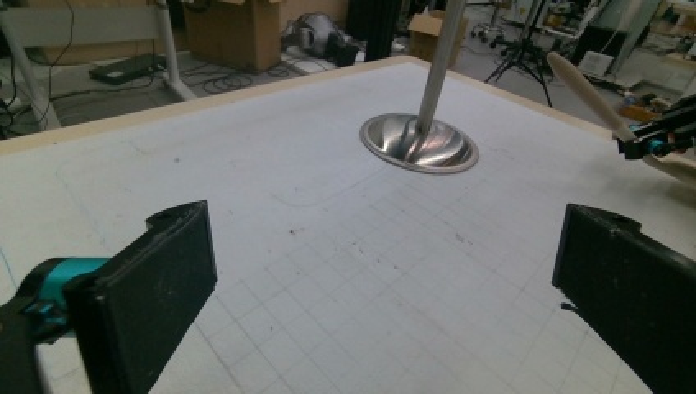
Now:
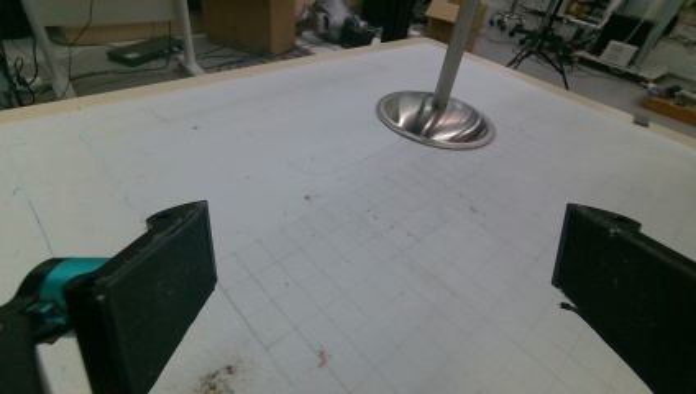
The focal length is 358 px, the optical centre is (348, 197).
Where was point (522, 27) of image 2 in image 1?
[503, 38]
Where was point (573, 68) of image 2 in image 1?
[553, 77]
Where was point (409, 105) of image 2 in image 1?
[393, 129]
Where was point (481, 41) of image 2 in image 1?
[463, 53]
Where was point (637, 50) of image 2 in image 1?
[613, 59]
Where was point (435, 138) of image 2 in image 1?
[419, 163]
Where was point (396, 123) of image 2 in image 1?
[380, 148]
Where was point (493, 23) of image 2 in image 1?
[474, 35]
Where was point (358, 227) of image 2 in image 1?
[344, 262]
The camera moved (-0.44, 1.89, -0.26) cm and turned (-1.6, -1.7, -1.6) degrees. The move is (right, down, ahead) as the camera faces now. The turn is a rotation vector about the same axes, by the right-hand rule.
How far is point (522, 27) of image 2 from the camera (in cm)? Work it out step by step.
Same point in image 1: (503, 38)
Lens distortion: small
With the camera's turn undone = (503, 38) rotated by (1.6, 1.7, 1.6) degrees = (523, 28)
Shift in x = 523 - 522 = 1 px, too small to triangulate
Depth: about 333.0 cm
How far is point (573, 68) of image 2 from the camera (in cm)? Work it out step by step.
Same point in image 1: (553, 77)
Lens distortion: small
With the camera's turn undone = (553, 77) rotated by (1.6, 1.7, 1.6) degrees = (573, 70)
Shift in y = 70 - 68 = 2 px, too small to triangulate
Depth: about 298.2 cm
